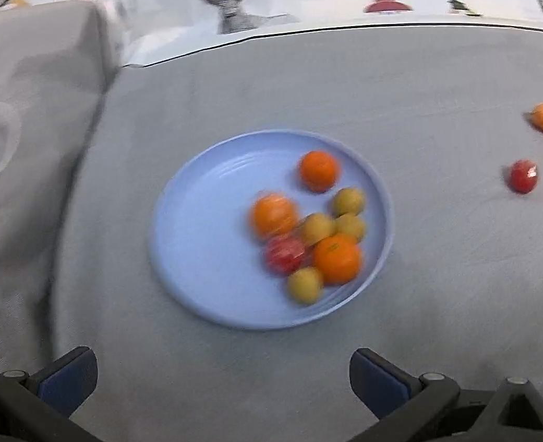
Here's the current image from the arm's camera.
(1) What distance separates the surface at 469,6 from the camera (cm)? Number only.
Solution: 53.9
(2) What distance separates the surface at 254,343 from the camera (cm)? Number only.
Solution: 27.9
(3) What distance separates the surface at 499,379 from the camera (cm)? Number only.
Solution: 23.8
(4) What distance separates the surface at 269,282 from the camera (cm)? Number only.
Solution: 30.3
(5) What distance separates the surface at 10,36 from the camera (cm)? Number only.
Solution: 34.0
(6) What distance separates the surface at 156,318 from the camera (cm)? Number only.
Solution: 29.5
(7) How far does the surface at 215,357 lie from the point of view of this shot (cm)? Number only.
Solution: 27.5
